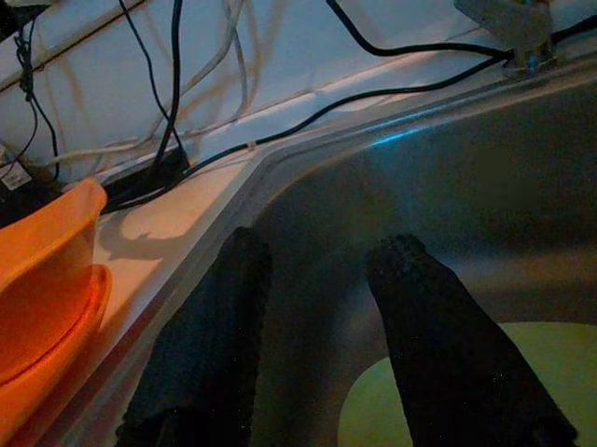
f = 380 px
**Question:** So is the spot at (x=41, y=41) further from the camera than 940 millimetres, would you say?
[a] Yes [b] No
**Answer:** [b]

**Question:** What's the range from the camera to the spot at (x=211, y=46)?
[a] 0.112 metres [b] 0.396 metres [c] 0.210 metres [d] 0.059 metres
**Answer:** [b]

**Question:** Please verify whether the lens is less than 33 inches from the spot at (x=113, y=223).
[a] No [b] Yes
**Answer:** [b]

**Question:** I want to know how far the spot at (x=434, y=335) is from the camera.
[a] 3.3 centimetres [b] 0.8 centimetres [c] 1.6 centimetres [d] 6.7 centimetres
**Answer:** [d]

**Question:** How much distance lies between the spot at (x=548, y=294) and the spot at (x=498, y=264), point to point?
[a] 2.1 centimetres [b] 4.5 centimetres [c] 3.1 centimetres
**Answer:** [b]

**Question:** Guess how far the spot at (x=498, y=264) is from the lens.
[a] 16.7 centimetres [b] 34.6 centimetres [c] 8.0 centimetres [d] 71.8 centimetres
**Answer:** [b]

